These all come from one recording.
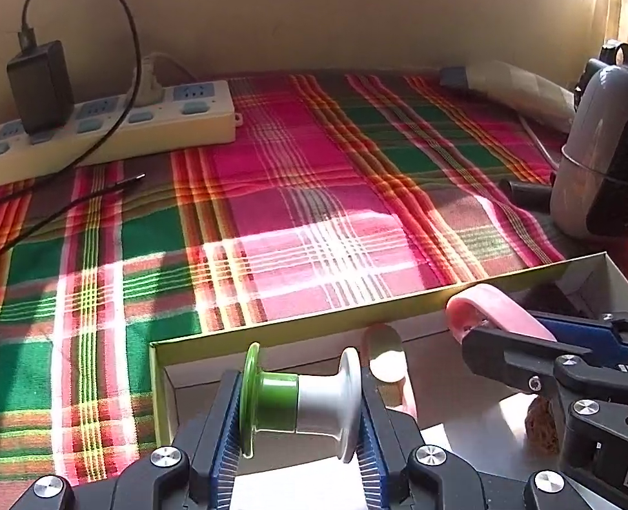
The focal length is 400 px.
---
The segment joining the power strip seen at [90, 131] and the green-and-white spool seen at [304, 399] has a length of 255 millimeters.
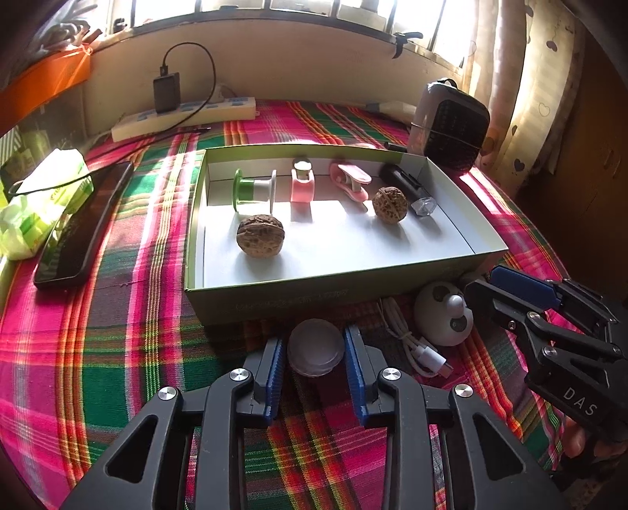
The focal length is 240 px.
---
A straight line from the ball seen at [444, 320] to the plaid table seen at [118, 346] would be 197 millimeters long.
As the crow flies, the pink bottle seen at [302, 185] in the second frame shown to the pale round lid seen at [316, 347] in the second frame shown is 127 millimeters.
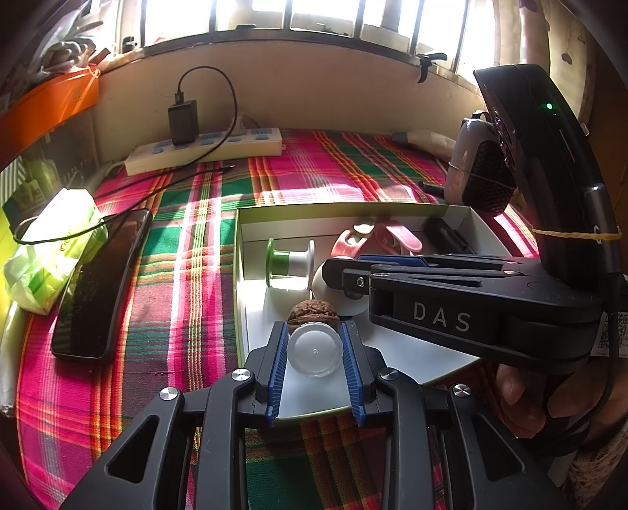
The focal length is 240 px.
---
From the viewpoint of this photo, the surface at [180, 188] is 253 millimeters away.
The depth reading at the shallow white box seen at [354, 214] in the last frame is 200 millimeters.
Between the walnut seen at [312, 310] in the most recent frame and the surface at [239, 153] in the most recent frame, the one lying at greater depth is the surface at [239, 153] in the most recent frame.
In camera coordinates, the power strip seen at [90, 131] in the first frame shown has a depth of 249 millimeters.
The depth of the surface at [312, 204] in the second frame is 198 millimeters.
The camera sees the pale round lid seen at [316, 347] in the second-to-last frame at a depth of 108 millimeters.
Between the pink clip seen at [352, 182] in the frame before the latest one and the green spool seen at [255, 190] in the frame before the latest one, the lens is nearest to the green spool.
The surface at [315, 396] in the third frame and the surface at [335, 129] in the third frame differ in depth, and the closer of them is the surface at [315, 396] in the third frame.
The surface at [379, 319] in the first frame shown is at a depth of 155 millimeters.
